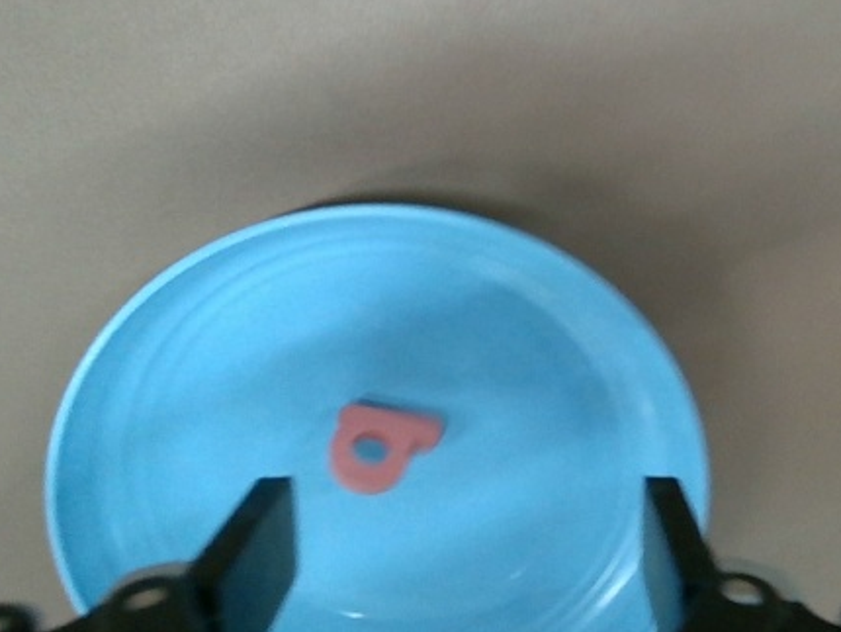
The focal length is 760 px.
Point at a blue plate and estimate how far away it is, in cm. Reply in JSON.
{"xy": [491, 564], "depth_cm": 25.6}
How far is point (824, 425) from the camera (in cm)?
26.0
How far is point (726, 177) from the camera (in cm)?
23.5
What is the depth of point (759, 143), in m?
0.233
